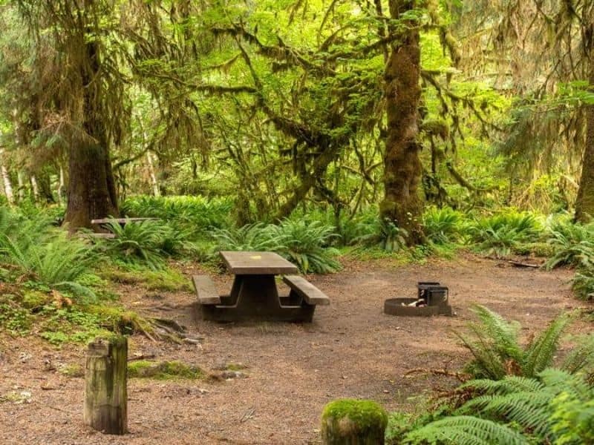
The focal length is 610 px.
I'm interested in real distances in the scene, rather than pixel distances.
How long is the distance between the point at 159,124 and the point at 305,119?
3871mm

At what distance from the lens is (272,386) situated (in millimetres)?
5430

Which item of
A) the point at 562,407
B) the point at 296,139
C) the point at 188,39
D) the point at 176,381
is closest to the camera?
the point at 562,407

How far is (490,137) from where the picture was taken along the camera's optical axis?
17.9m

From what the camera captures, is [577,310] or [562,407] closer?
[562,407]

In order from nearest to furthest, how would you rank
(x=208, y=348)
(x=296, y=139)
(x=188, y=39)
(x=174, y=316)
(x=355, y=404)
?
(x=355, y=404) → (x=208, y=348) → (x=174, y=316) → (x=188, y=39) → (x=296, y=139)

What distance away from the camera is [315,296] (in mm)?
7488

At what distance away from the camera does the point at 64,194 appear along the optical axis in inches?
968

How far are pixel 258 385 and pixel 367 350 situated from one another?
1771mm

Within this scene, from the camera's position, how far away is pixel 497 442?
2.98m

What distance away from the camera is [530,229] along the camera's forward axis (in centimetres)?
1510

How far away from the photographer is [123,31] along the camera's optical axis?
492 inches

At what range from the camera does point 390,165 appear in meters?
13.5

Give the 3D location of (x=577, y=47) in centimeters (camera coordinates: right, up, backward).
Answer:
(677, 424, -1481)

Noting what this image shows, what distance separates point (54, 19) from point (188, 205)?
1384 cm

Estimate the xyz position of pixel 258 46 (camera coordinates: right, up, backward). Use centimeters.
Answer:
(-90, 414, -1438)

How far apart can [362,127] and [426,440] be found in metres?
12.1

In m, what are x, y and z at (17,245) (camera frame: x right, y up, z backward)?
(-3.56, -0.29, -7.80)

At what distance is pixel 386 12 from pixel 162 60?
6.35 meters

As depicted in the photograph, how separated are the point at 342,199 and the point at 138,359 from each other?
12.0 m

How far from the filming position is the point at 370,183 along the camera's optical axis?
16688mm

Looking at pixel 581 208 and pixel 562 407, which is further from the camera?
pixel 581 208

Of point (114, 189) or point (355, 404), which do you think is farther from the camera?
point (114, 189)
